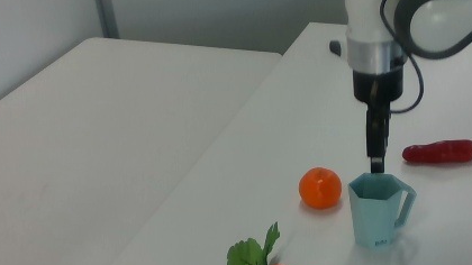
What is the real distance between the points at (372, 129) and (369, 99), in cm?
4.6
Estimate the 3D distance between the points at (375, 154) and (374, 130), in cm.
4.2
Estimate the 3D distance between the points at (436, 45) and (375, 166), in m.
0.26
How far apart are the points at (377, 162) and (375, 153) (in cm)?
3.2
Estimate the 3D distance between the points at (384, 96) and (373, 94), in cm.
1.6
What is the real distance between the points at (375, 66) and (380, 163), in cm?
16.0
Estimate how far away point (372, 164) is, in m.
1.06
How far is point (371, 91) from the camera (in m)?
1.00
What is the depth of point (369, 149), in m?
1.03
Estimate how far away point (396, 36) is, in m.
0.96
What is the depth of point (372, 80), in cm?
99.6
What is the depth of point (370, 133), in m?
1.01
